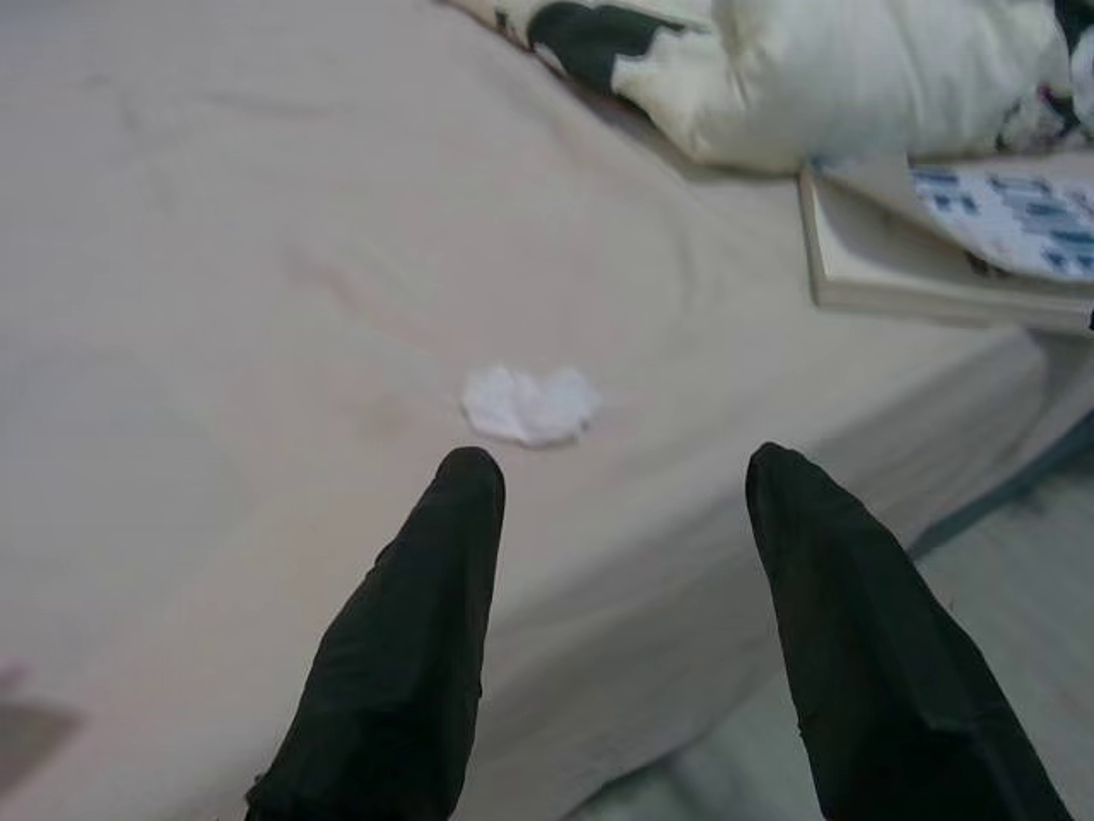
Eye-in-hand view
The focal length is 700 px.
<question>What distance is the tissue at (532, 401) from the camera at?
a. 29.4in
b. 14.6in</question>
<answer>b. 14.6in</answer>
<question>What is the maximum extent of the tissue at (532, 401)?
a. 0.8in
b. 1.5in
c. 5.3in
d. 2.8in</question>
<answer>d. 2.8in</answer>
